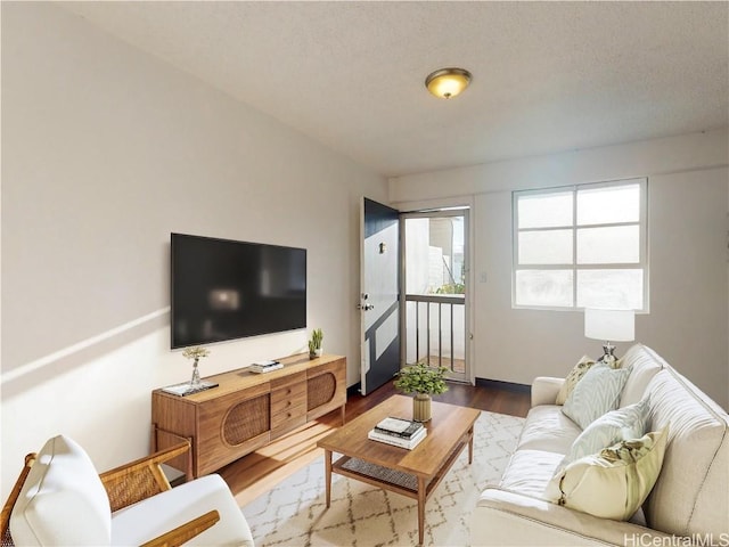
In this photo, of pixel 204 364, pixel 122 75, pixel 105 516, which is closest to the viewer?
pixel 105 516

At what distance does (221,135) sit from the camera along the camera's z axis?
8.47 feet

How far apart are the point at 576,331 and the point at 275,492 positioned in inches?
128

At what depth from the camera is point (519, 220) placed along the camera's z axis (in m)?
4.16

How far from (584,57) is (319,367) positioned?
2.72 m

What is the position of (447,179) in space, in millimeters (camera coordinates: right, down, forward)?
(1008, -1147, 4453)

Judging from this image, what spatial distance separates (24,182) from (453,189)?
151 inches

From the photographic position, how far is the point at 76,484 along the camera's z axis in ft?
3.42

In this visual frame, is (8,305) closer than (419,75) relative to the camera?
Yes

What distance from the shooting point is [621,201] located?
370cm

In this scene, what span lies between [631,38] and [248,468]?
343 centimetres

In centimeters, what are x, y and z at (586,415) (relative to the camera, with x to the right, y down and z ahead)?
(117, 75, 192)

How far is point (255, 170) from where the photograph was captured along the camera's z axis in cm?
286

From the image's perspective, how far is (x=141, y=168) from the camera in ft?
6.93

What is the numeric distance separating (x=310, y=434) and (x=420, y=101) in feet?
8.92

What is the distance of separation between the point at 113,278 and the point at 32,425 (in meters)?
0.75

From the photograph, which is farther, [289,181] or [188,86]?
[289,181]

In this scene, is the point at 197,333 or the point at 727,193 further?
the point at 727,193

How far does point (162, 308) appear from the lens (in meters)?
2.21

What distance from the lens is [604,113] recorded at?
2.92 m

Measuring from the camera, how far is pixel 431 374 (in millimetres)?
2193

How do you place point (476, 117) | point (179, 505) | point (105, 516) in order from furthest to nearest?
point (476, 117)
point (179, 505)
point (105, 516)

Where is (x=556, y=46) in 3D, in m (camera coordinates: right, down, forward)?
(1.08, -1.28, 2.06)
